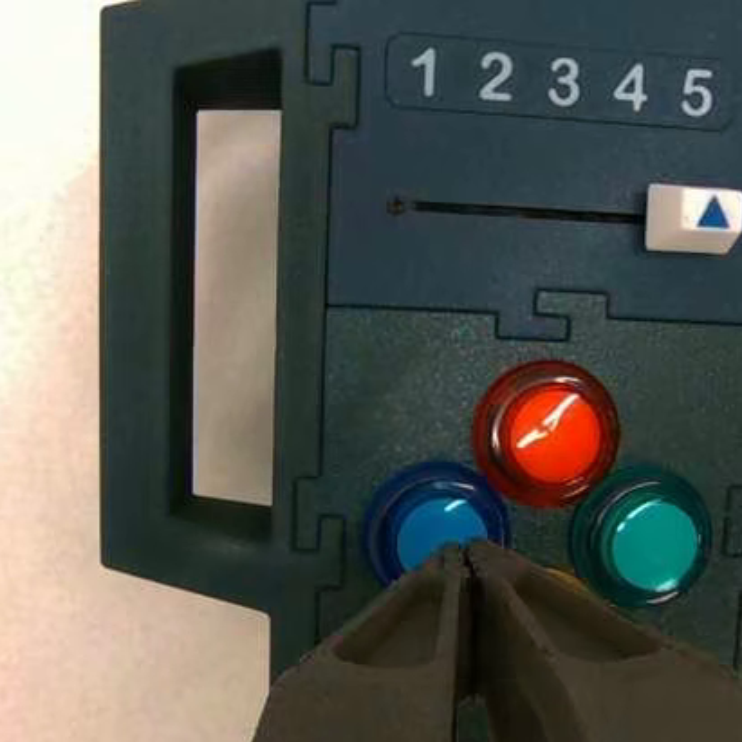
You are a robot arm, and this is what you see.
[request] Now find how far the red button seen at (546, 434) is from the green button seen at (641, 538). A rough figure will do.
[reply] 3 cm
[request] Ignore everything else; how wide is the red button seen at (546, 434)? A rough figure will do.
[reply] 3 cm
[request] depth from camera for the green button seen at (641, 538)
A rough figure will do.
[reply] 17 cm
